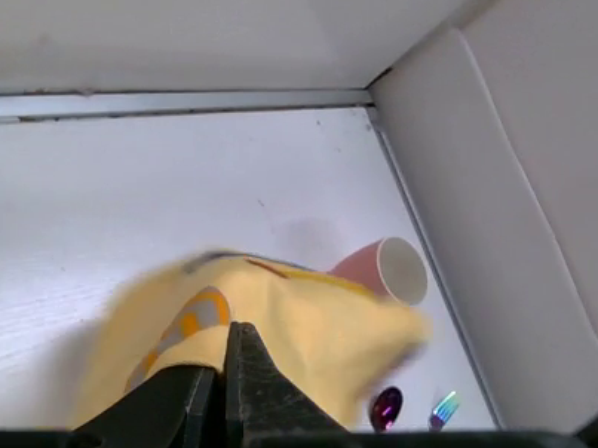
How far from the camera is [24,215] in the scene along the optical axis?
483 mm

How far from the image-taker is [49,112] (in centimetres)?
53.7

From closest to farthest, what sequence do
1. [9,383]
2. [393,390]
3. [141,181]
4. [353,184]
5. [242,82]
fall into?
[9,383]
[141,181]
[393,390]
[242,82]
[353,184]

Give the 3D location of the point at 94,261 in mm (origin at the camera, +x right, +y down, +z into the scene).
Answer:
(-185, 34, 509)

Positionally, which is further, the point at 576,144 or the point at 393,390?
the point at 576,144

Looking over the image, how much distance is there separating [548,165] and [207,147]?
436 millimetres

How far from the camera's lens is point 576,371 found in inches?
30.73

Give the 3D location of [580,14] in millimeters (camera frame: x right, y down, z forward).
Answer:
(327, -243, 723)

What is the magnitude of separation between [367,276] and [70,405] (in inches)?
12.55

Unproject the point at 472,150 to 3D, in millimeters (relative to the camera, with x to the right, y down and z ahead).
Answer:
(238, -100, 837)

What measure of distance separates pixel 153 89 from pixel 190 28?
102mm

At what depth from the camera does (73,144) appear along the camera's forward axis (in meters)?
0.540

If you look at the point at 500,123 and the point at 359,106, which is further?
the point at 359,106

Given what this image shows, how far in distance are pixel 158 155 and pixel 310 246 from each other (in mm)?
212

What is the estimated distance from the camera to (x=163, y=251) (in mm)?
560

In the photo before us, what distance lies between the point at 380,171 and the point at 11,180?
513 millimetres

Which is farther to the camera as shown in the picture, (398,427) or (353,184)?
(353,184)

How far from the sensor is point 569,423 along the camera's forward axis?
794mm

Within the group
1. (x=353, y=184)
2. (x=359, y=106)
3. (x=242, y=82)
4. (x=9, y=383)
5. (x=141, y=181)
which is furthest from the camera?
(x=359, y=106)

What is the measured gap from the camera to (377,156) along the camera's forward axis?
0.858m

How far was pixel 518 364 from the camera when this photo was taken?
0.829 metres

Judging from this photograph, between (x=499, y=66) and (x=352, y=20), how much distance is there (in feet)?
0.748

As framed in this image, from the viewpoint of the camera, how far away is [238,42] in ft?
2.050
